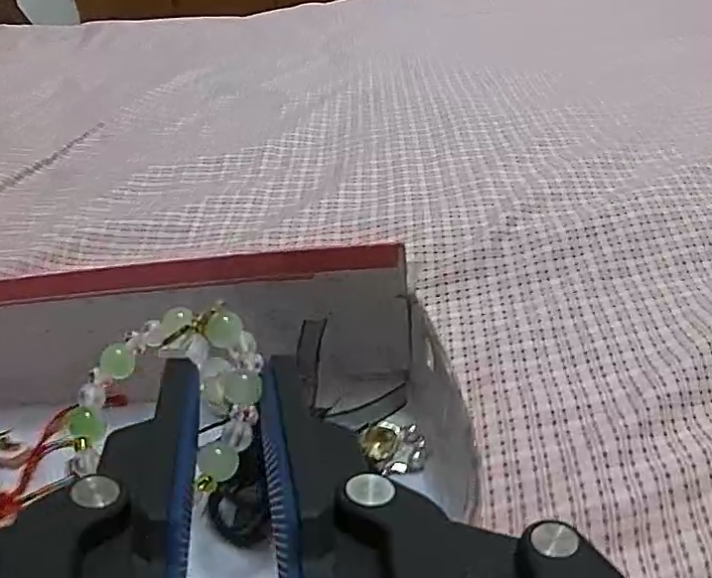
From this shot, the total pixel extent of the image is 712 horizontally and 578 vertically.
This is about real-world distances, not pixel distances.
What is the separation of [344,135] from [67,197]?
27.8cm

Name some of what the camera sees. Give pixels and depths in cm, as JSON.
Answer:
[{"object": "pink checked bedspread", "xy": [669, 278], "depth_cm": 32.2}]

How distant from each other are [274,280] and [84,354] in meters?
0.112

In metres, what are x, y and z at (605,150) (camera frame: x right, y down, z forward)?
(0.203, -0.103, 0.453)

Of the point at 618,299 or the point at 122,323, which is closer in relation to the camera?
the point at 122,323

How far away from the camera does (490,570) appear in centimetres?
7.1

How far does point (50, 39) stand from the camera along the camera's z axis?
106.4cm

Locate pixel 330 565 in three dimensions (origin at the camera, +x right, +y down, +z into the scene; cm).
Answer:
(-0.2, 3.4, 7.1)

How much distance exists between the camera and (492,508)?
23.7 cm

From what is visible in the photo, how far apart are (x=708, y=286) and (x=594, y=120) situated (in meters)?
0.241

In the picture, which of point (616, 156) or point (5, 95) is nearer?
point (616, 156)

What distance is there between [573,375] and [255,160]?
1.187 ft

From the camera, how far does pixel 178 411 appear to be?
93mm

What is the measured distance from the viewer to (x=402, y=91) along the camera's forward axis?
0.634 metres

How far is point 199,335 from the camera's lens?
13.5cm

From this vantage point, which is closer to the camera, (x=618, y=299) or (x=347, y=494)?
(x=347, y=494)

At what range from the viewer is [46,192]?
56.9 centimetres

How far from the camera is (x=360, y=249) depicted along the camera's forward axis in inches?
10.39
